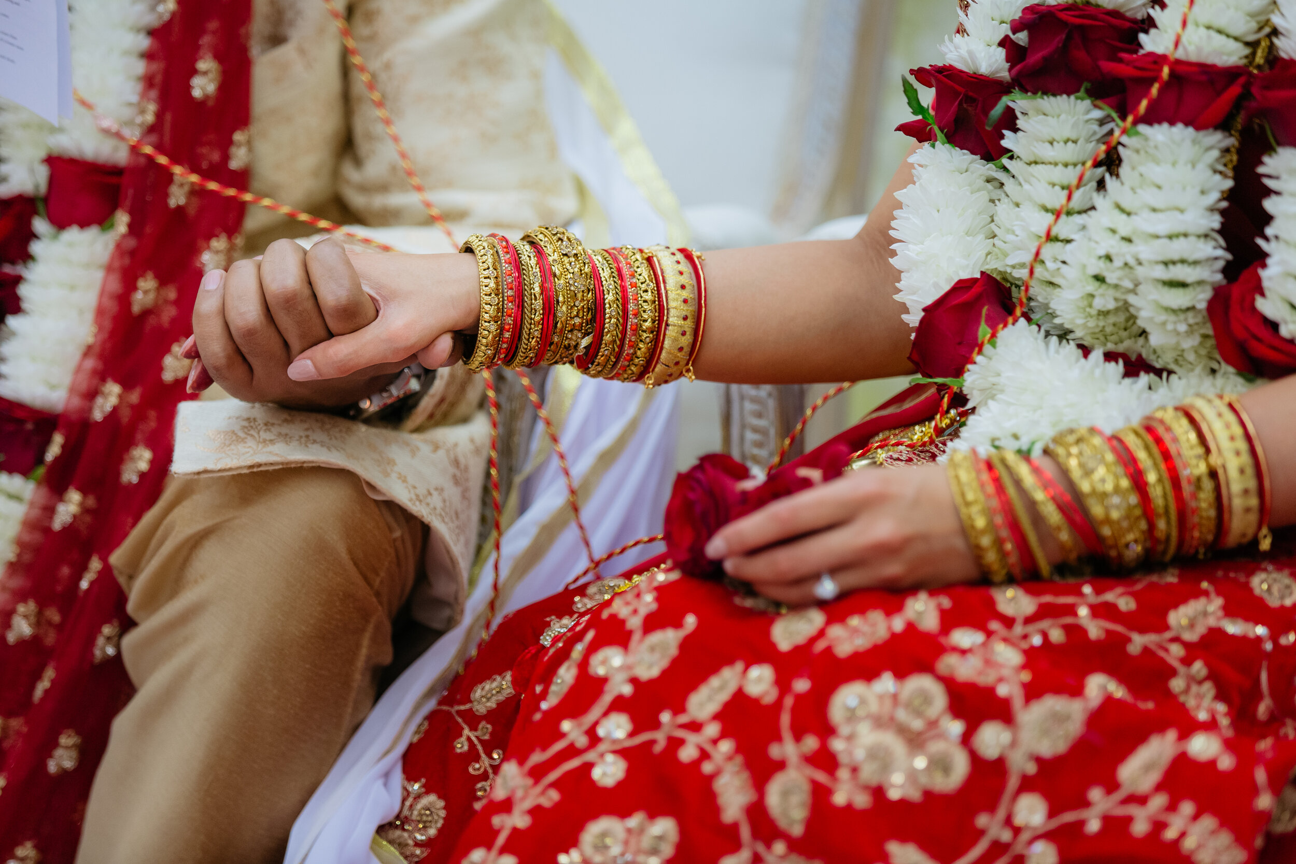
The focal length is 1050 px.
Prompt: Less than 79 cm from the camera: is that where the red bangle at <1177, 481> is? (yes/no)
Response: yes

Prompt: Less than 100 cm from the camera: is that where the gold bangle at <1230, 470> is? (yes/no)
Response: yes

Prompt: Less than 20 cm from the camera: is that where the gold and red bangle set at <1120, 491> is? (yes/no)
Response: no

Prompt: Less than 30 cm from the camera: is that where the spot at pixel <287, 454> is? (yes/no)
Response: no

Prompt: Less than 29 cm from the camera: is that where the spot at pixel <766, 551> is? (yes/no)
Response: no

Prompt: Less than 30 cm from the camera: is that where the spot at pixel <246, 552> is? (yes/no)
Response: no

